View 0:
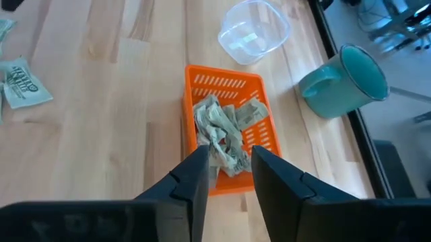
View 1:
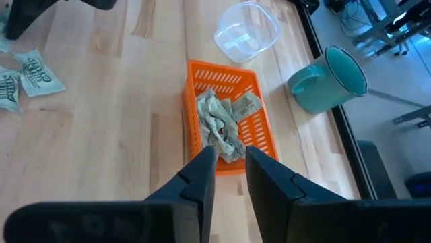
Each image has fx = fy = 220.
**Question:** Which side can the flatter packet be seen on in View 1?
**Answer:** left

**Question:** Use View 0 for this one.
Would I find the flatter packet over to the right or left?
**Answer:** left

